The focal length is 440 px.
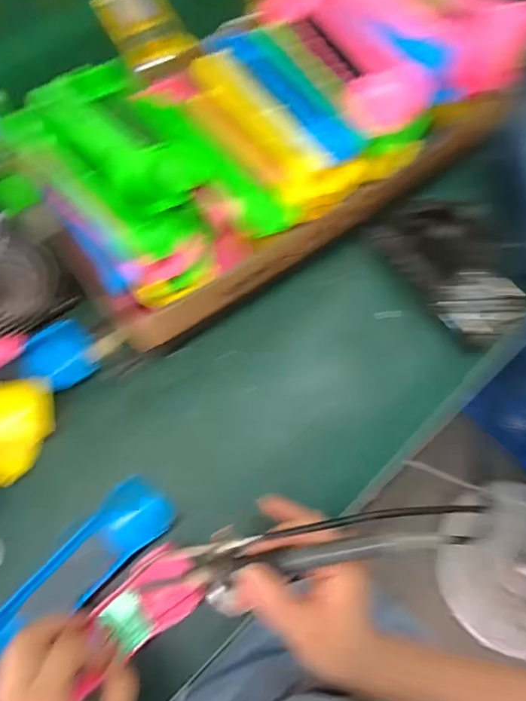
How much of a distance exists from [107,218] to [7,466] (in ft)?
0.72

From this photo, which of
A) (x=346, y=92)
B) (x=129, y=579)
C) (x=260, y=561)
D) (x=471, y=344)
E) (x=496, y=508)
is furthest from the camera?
(x=496, y=508)

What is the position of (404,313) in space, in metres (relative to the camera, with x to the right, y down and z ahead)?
(0.142, -0.037, 0.440)

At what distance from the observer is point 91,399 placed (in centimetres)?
39.0

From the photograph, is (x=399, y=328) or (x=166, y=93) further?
(x=399, y=328)

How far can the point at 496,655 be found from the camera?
939 mm

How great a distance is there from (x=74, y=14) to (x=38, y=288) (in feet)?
1.99

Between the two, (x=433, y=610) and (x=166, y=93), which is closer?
(x=166, y=93)

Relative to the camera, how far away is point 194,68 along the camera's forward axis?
0.39 m

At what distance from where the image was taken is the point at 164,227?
33.6 centimetres

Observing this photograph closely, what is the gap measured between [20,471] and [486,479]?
1083 millimetres

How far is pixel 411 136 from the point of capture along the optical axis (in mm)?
371

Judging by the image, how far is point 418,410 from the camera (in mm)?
447

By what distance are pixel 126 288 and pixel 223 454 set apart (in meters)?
0.19

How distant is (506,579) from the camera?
95.0 centimetres

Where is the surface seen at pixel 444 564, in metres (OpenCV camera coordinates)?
(0.432, 0.509, 1.012)

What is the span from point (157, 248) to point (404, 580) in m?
1.06

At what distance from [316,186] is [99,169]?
0.547 ft

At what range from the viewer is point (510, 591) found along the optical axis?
943 mm

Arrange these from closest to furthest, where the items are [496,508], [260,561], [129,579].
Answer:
[260,561], [129,579], [496,508]

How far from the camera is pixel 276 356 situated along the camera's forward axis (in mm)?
448

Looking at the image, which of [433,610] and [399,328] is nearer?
[399,328]

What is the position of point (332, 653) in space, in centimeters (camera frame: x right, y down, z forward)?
(4.2, 18.4, 25.7)
